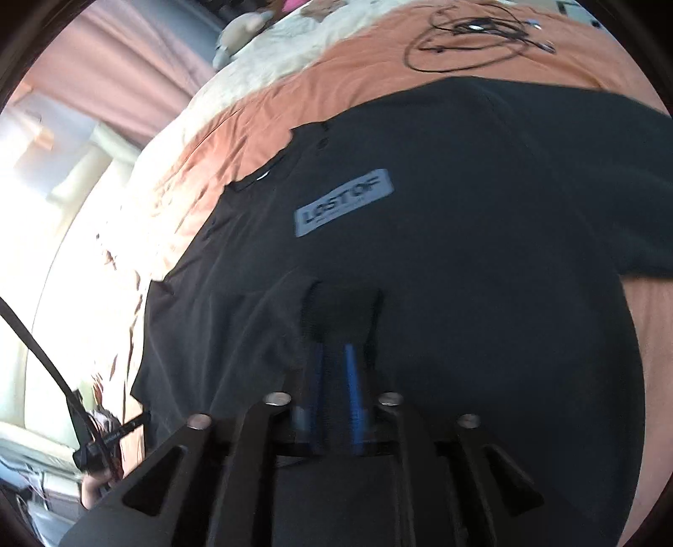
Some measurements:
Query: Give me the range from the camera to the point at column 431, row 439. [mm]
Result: 61
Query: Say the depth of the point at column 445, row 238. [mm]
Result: 149
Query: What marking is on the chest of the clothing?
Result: It has a grey rectangle with the dark letters "LOST OF" on it.
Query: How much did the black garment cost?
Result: The photo can't tell us what it cost.
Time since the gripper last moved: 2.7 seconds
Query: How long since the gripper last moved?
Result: 2.7 seconds
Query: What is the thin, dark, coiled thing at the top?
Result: A cable
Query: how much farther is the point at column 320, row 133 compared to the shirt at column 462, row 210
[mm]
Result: 123
